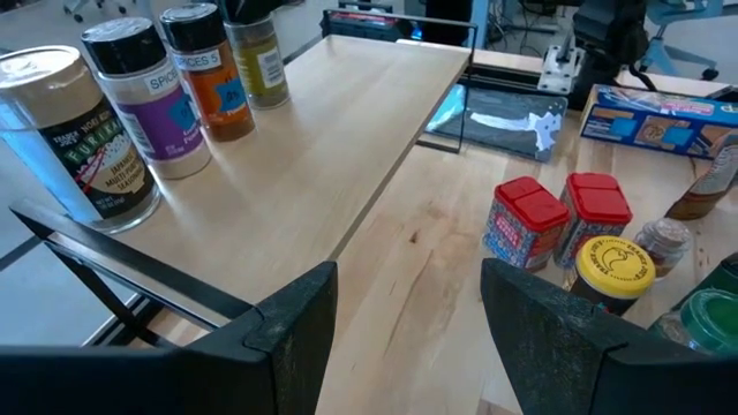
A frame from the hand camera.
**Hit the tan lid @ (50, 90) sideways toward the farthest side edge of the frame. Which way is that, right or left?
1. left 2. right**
2

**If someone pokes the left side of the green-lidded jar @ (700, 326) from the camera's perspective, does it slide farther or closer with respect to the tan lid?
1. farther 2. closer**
1

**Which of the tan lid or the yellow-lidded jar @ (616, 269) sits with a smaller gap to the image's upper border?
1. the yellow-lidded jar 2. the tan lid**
2

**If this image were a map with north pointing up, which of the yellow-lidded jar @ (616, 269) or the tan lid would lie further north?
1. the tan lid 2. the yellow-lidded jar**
1

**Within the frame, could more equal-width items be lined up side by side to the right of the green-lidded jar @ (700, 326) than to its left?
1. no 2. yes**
1

